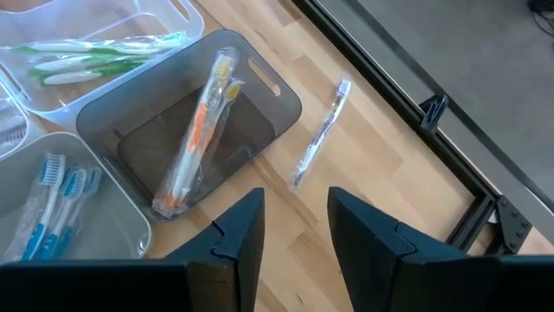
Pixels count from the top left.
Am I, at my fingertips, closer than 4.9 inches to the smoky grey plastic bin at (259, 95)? No
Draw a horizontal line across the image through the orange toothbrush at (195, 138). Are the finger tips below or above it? Below
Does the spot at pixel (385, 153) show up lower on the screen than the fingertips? No
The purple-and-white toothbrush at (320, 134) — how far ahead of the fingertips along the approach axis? 28.2 centimetres
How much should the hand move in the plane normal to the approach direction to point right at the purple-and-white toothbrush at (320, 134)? 5.1 centimetres to the right; 5.9 centimetres down
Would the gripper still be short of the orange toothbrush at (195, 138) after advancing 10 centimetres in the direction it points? Yes
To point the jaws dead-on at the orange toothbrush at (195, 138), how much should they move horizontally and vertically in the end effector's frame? 9.8 centimetres to the left; 3.6 centimetres down
